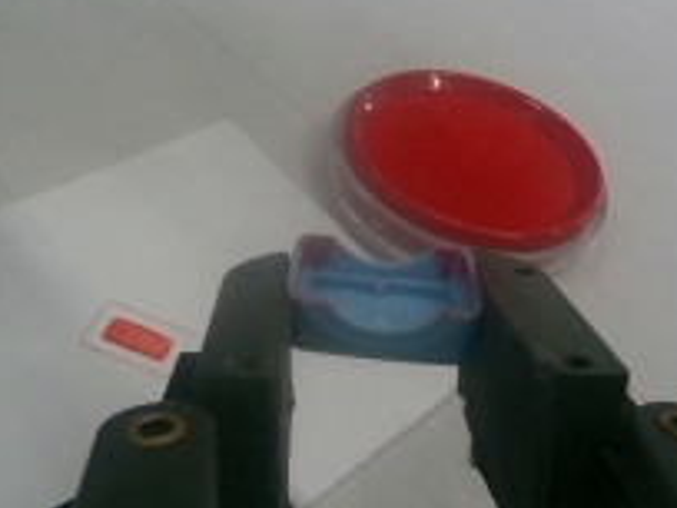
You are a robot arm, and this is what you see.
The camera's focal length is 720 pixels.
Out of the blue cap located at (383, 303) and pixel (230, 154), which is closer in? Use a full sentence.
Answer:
Between the blue cap located at (383, 303) and pixel (230, 154), the one more in the foreground is the blue cap located at (383, 303).
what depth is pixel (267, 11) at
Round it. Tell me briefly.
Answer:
The picture puts pixel (267, 11) at a depth of 26 cm.
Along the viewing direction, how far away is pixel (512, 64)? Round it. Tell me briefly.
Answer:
Pixel (512, 64) has a depth from the camera of 27 cm.
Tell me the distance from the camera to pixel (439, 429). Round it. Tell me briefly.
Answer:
The depth of pixel (439, 429) is 16 cm.
